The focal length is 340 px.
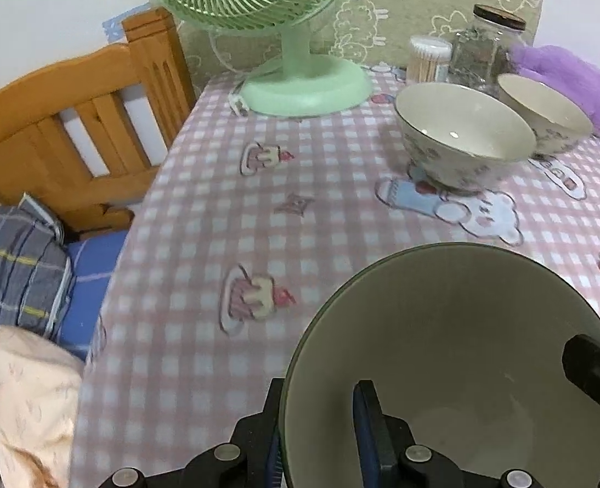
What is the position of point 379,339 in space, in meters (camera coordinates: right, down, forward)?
(0.029, 0.035, 0.118)

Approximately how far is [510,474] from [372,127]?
35.2cm

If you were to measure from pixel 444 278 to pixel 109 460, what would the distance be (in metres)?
0.227

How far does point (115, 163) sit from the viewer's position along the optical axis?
0.617m

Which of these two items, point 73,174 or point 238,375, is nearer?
point 238,375

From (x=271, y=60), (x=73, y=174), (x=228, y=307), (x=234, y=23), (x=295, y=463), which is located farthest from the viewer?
(x=73, y=174)

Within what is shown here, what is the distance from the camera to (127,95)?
0.513 meters

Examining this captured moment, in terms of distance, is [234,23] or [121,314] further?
[234,23]

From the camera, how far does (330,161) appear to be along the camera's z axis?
0.317 meters

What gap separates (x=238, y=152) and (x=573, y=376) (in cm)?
33.2

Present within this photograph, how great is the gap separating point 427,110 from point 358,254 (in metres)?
0.157

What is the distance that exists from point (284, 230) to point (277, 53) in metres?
0.354

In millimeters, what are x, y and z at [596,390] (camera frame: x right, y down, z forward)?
(102, 45, 73)

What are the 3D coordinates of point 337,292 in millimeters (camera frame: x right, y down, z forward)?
(12, 15, 106)

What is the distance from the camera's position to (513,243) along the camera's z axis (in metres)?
0.245

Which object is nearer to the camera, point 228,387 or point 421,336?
point 421,336

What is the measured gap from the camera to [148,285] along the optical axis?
0.246 m

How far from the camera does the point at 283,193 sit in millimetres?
293

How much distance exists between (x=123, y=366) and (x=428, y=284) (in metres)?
0.208

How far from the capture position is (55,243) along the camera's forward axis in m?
0.650

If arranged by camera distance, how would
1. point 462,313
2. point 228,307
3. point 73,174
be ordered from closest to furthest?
point 462,313, point 228,307, point 73,174

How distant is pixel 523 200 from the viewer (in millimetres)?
277

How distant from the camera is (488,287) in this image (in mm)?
115
